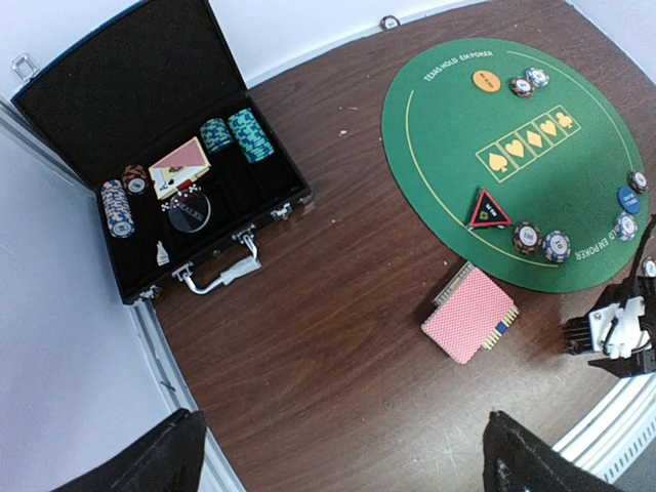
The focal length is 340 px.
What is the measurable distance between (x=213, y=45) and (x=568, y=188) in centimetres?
55.4

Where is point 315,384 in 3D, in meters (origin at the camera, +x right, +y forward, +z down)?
(-0.026, 0.390, 0.152)

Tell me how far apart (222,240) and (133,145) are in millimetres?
222

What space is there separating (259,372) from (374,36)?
59.0cm

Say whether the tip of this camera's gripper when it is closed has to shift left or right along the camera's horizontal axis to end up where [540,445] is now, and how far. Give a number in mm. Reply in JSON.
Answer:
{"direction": "right", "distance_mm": 50}

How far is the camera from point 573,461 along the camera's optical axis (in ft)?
1.07

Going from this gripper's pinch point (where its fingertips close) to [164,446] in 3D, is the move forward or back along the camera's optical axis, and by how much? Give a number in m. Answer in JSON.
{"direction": "back", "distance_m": 0.021}

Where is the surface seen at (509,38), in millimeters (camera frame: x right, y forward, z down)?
(344, 532, -434)

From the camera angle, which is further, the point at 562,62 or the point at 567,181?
the point at 562,62

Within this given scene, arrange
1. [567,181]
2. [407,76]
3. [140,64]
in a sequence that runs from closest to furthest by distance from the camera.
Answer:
[140,64] → [567,181] → [407,76]

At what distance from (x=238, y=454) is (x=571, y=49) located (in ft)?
3.07

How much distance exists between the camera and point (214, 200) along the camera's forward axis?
0.45m

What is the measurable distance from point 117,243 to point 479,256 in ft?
1.65

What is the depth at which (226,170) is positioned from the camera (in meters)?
0.46

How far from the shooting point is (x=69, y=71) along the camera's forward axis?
12.09 inches

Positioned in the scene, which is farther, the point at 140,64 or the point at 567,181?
the point at 567,181

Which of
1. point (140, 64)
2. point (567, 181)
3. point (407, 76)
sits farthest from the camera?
point (407, 76)

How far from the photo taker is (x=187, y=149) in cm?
46.5

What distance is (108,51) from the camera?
32.2 centimetres

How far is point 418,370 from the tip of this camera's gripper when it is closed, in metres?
0.32

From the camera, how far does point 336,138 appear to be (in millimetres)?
482

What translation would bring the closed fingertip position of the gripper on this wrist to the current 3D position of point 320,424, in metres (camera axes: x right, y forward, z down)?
(-0.021, 0.283, 0.146)

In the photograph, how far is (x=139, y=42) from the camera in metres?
0.34

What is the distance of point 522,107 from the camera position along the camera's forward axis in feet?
1.57

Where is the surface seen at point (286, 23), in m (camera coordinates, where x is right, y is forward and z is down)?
(-0.084, 0.482, -0.391)

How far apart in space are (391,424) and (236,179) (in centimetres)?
37.5

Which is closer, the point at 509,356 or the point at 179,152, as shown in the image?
the point at 509,356
